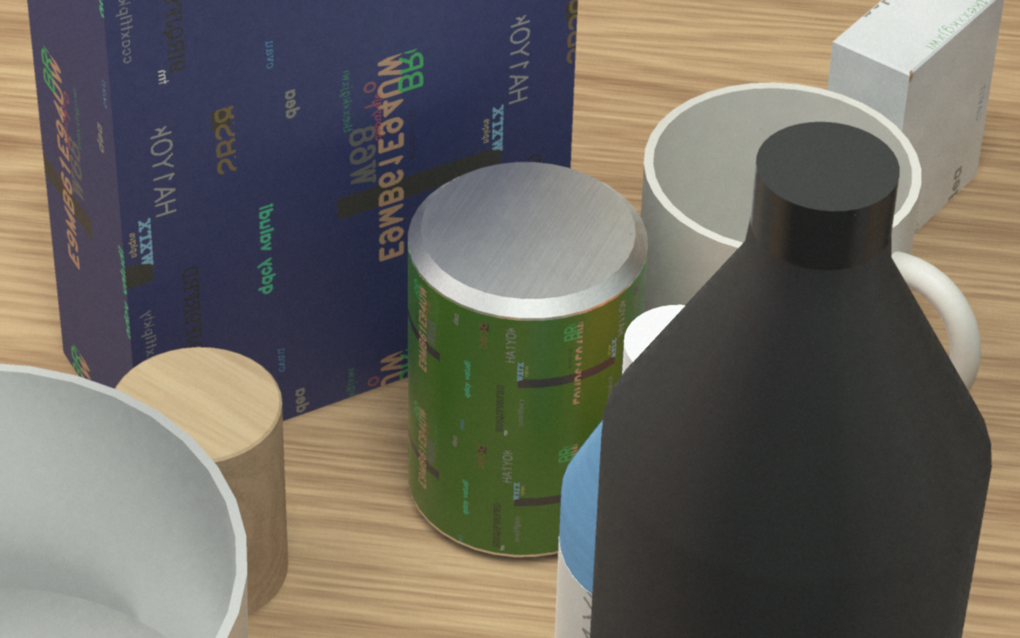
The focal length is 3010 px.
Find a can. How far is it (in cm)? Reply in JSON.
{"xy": [514, 344], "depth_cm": 90.8}
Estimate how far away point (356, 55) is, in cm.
93.5
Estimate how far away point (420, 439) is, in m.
0.960
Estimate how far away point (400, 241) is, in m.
0.994
